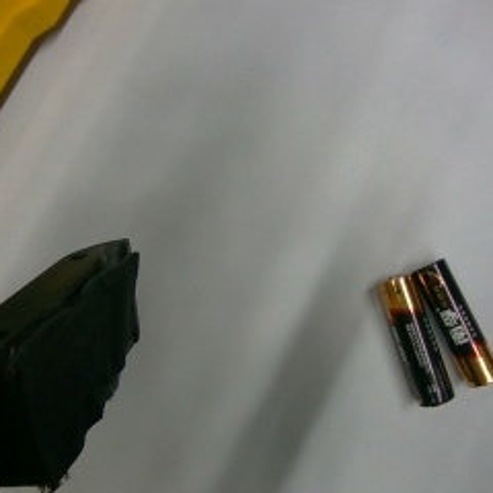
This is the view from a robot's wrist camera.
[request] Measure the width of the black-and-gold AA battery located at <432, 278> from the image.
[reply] ~1.3 cm
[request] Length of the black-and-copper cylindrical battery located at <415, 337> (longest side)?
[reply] ~4.8 cm
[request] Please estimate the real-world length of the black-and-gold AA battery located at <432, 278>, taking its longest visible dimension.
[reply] ~4.8 cm
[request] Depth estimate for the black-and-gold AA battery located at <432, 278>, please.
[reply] ~16.9 cm
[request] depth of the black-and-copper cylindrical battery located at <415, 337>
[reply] ~16.5 cm
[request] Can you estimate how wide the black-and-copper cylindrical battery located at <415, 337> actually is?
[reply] ~1.3 cm
